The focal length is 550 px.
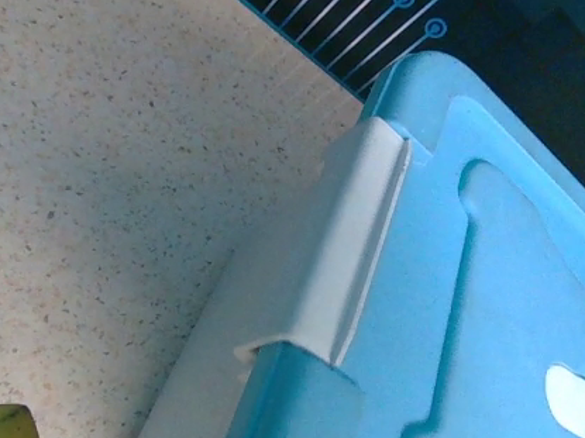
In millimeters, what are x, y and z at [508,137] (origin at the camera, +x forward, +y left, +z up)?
(246, -97, 37)

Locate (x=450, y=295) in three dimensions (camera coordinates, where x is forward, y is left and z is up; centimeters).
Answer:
(18.6, -5.4, -2.6)

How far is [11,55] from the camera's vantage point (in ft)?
1.049

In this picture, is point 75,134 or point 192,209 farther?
point 192,209

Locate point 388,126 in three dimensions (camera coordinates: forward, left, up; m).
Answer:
(0.203, -0.035, 0.034)

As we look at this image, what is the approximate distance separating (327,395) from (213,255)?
21.7cm

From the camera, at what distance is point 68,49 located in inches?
13.47

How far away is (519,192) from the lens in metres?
0.239

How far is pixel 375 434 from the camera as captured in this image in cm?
14.6

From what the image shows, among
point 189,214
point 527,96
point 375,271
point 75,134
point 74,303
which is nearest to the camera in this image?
point 375,271

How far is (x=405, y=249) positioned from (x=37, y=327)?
0.195 m

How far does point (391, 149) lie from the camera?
0.650 ft

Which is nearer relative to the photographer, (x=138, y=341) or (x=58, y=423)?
(x=58, y=423)

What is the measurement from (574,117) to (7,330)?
0.463 metres

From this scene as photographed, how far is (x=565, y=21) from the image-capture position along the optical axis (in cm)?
41.6

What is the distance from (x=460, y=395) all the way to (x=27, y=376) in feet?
0.675

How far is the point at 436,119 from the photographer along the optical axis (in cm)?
21.6

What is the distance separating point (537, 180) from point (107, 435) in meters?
0.245

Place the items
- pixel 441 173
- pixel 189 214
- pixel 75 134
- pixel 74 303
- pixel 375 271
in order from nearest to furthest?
pixel 375 271, pixel 441 173, pixel 74 303, pixel 75 134, pixel 189 214

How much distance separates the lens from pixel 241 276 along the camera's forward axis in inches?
11.55

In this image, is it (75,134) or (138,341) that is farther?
(75,134)

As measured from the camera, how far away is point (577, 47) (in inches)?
16.89
